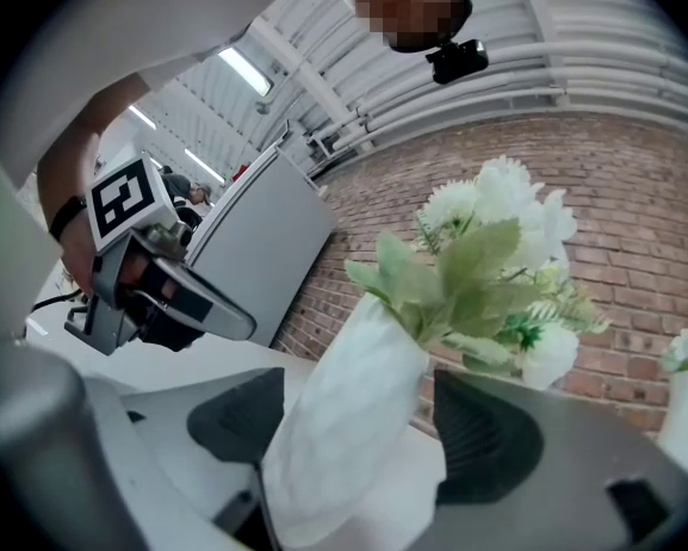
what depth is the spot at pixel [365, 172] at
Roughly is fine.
~55 in
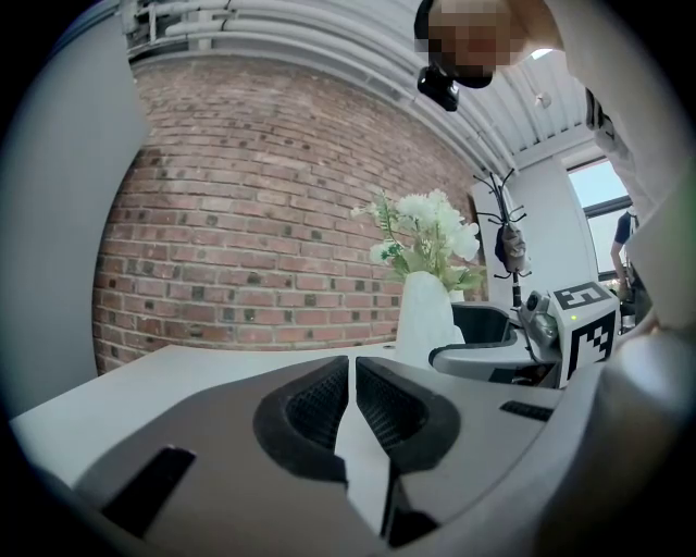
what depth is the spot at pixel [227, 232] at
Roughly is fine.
~17 in
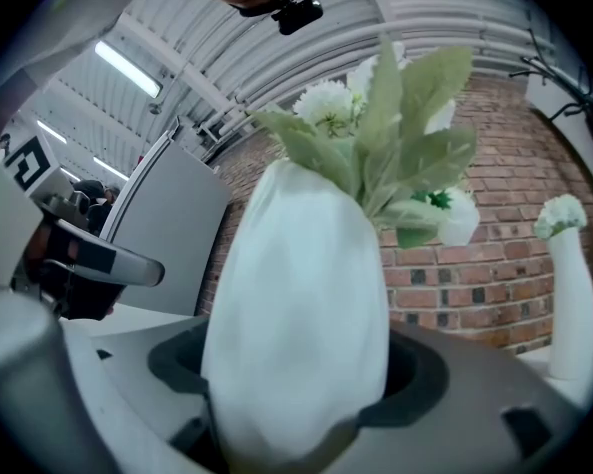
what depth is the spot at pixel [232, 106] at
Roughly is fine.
~47 in
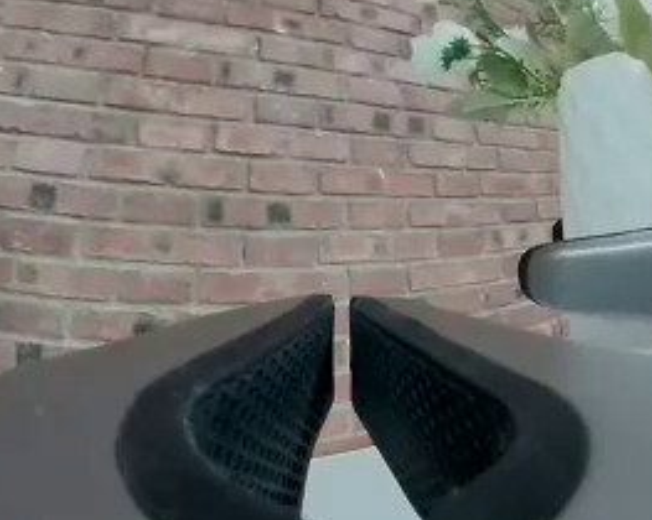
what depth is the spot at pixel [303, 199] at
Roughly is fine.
~24 in
